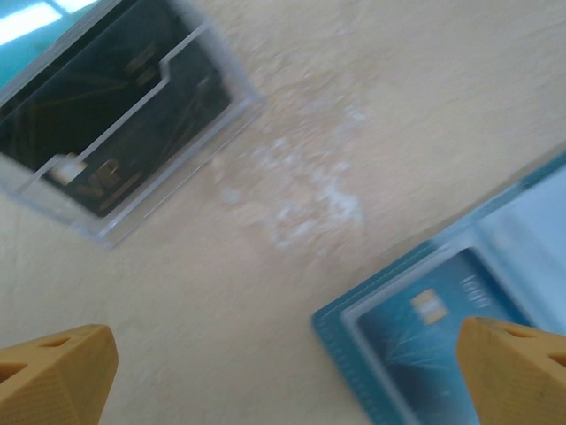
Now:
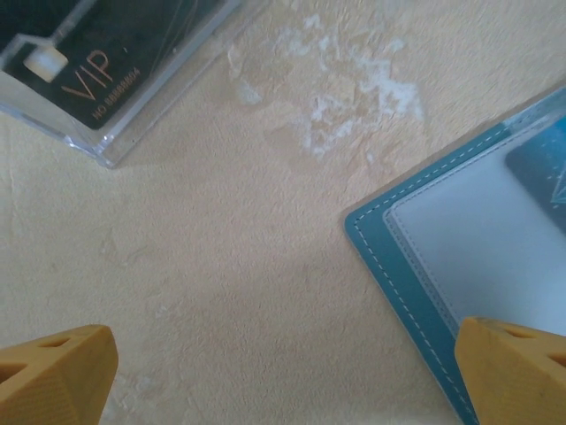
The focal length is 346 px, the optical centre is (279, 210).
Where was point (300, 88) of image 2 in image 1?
[269, 193]
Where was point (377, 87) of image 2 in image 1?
[328, 196]
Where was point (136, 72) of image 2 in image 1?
[139, 173]
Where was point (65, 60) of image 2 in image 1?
[85, 167]
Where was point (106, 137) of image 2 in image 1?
[109, 224]
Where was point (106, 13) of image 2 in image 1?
[121, 137]
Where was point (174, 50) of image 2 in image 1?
[171, 158]
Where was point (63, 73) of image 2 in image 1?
[81, 175]
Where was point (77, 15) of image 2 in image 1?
[99, 139]
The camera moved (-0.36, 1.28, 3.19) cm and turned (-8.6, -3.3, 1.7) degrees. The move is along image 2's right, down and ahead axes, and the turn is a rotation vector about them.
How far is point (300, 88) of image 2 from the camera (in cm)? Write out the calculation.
Same point in image 1: (269, 193)
Lens distortion: small
With the camera's turn undone = (269, 193) rotated by (8.6, 3.3, -1.7) degrees = (288, 140)
Shift in y = 140 - 88 = 52 px
Pixels from centre = 140 - 210 = -70 px
Depth = (focal length * move down - pixels from centre * move ahead) / shift = (346 * 1.28 - (-70) * 3.19) / 52 = (442.88 - (-223.3)) / 52 = 666.18 / 52 = 12.8 cm
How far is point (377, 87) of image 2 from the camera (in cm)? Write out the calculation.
Same point in image 1: (328, 196)
Lens distortion: small
With the camera's turn undone = (328, 196) rotated by (8.6, 3.3, -1.7) degrees = (348, 141)
Shift in y = 141 - 87 = 54 px
Pixels from centre = 141 - 210 = -69 px
Depth = (focal length * move down - pixels from centre * move ahead) / shift = (346 * 1.28 - (-69) * 3.19) / 54 = (442.88 - (-220.11)) / 54 = 662.99 / 54 = 12.3 cm
